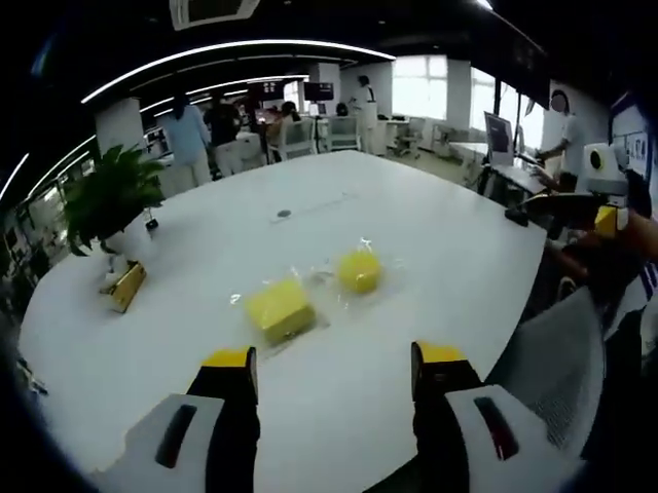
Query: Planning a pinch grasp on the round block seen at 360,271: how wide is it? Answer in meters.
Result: Roughly 0.07 meters.
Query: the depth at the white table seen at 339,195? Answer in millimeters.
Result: Roughly 702 millimeters.
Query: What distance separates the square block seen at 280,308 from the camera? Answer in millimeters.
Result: I'd say 295 millimeters.
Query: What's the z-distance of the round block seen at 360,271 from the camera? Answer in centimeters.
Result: About 36 centimeters.
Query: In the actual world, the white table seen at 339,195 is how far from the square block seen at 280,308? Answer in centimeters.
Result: About 49 centimeters apart.
